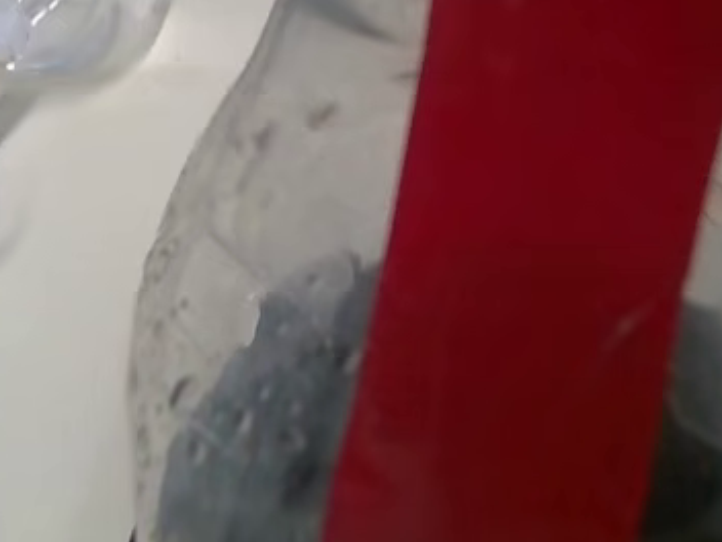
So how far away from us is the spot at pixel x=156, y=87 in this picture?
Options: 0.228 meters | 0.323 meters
0.323 meters
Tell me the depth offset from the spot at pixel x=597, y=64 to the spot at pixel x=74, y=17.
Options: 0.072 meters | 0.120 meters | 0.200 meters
0.200 meters
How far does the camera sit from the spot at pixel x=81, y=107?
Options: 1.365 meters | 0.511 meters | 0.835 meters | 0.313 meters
0.313 meters
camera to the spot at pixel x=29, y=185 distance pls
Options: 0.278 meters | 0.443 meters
0.278 meters
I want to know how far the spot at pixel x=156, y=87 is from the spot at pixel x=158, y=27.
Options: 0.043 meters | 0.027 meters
0.043 meters
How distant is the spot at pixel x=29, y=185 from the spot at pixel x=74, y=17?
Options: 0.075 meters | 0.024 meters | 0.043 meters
0.075 meters
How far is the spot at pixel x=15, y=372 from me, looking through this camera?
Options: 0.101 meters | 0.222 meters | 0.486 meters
0.222 meters
